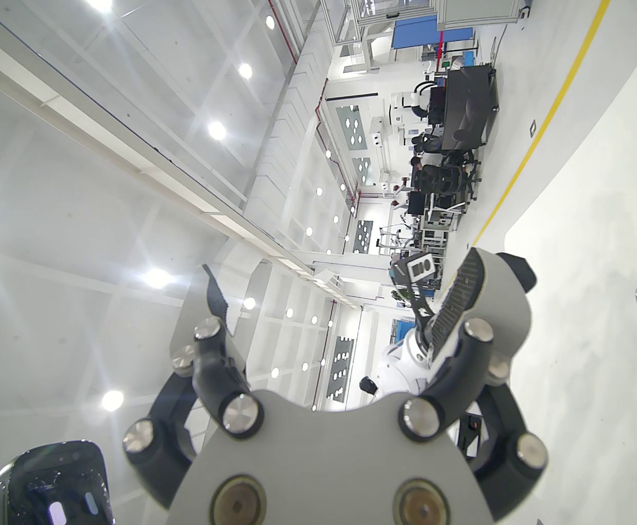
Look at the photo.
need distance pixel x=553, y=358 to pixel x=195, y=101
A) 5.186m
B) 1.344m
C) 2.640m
A
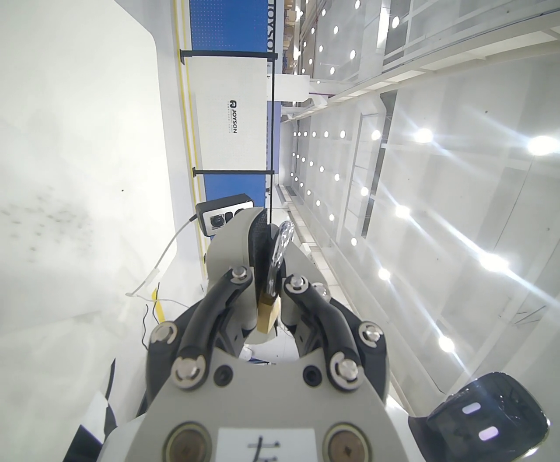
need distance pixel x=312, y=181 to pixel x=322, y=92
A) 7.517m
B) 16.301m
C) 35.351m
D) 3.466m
D
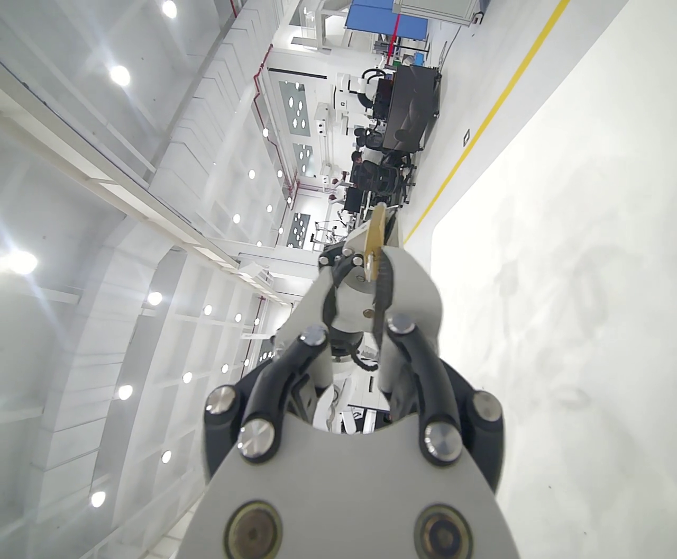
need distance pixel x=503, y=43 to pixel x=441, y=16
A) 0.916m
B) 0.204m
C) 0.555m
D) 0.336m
A
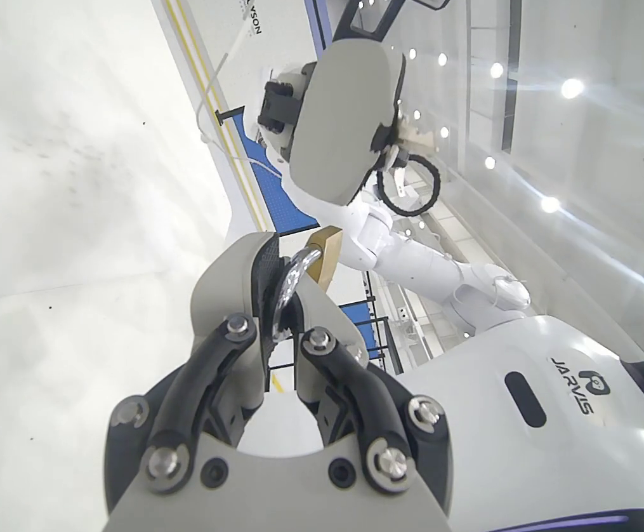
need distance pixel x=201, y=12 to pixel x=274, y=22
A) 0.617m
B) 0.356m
A
